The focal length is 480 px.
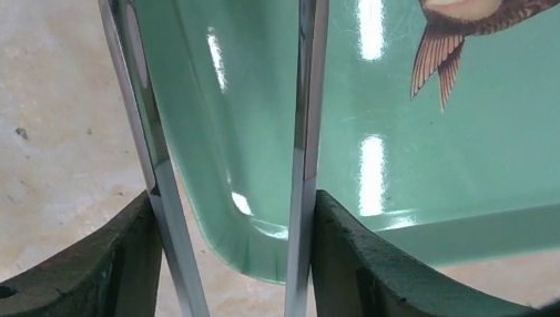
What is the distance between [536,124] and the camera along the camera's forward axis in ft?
0.62

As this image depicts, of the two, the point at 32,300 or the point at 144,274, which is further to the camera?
the point at 144,274

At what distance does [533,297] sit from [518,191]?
0.10 meters

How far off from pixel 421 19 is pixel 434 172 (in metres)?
0.07

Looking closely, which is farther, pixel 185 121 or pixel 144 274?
pixel 185 121

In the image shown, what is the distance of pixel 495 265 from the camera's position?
9.98 inches

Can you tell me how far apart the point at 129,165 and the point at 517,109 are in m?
0.15

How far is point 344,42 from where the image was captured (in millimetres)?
159

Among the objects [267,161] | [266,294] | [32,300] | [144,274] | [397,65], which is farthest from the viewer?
[266,294]

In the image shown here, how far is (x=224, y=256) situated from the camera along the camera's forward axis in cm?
20.1

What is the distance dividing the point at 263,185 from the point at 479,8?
103mm

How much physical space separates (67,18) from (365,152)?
11.9 centimetres

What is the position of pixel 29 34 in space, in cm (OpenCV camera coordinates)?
(-8.3, -4.1, 15.1)

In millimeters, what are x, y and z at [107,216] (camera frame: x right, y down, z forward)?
(-76, 26, 208)

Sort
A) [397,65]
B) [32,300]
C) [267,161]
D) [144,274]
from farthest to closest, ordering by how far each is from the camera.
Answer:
1. [267,161]
2. [397,65]
3. [144,274]
4. [32,300]

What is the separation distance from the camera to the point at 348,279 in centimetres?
9.4

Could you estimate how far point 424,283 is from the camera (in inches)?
3.26

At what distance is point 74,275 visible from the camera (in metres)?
0.08

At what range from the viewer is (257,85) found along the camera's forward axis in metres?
0.17

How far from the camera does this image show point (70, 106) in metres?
0.17

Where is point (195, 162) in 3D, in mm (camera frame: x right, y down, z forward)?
(-32, 1, 178)

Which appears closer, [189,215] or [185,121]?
[185,121]

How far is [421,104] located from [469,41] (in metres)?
0.03
